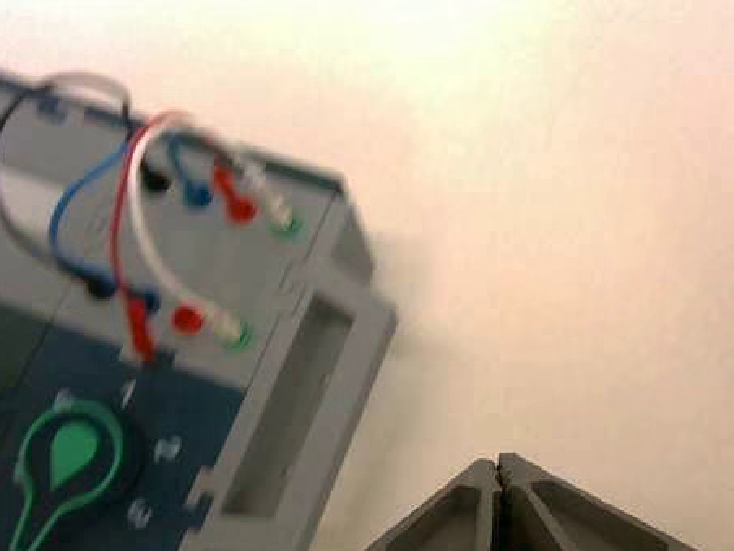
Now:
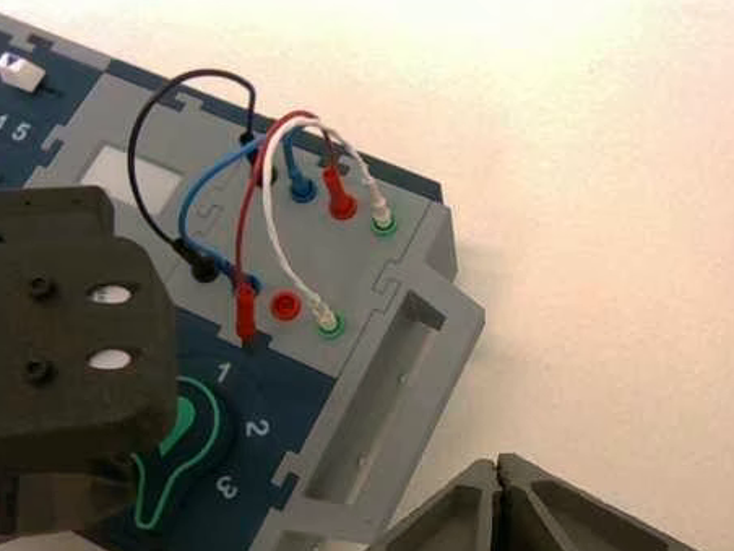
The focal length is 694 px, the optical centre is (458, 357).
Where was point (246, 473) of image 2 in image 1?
[157, 496]
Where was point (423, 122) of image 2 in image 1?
[329, 117]
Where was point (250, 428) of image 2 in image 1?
[161, 446]
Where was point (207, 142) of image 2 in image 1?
[94, 153]
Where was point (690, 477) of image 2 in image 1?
[622, 457]
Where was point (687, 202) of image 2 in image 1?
[602, 180]
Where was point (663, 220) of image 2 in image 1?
[579, 200]
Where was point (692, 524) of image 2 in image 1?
[627, 504]
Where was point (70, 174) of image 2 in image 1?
out of view
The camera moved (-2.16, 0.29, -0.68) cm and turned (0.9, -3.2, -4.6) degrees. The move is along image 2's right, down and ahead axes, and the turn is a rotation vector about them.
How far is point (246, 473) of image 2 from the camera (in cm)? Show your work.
Same point in image 1: (157, 496)
Lens distortion: small
Without the rotation = (157, 496) rotated by (-0.9, 3.2, 4.6) degrees = (191, 481)
Disparity in x = 191 − 246 = -55 px
Pixels from centre = 191 − 458 = -267 px
Depth = (focal length × move right − pixels from centre × move ahead) / disparity = (694 × (-2.16) − (-267) × (-0.68)) / (-55) = (-1499.04 − 181.56) / (-55) = -1680.6 / (-55) = 30.6 cm
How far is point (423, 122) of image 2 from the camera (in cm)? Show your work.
Same point in image 1: (329, 117)
Lens distortion: small
Without the rotation = (329, 117) rotated by (-0.9, 3.2, 4.6) degrees = (388, 123)
Disparity in x = 388 − 423 = -35 px
Pixels from centre = 388 − 458 = -70 px
Depth = (focal length × move right − pixels from centre × move ahead) / disparity = (694 × (-2.16) − (-70) × (-0.68)) / (-35) = (-1499.04 − 47.6) / (-35) = -1546.64 / (-35) = 44.2 cm
